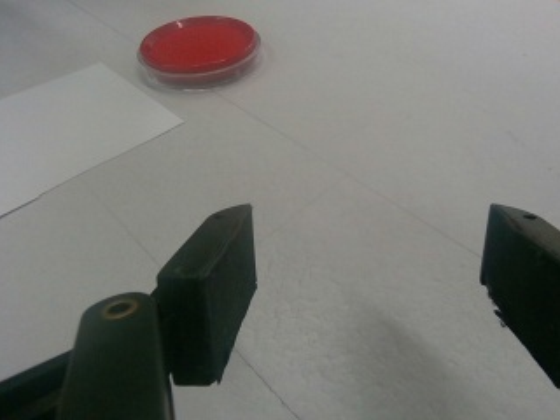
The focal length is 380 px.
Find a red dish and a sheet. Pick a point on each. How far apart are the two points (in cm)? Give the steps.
Red dish: at (198, 46), depth ≈ 25.3 cm
Sheet: at (44, 132), depth ≈ 21.1 cm
Gap in the image plane ≈ 9.7 cm
Depth gap = 25.3 − 21.1 = 4.2 cm
Distance = √(gap in the image plane² + depth gap²) = √(9.7² + 4.2²) = 10.6 cm
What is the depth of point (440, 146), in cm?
20.3
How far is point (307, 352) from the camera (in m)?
0.13
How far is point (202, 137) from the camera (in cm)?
20.9
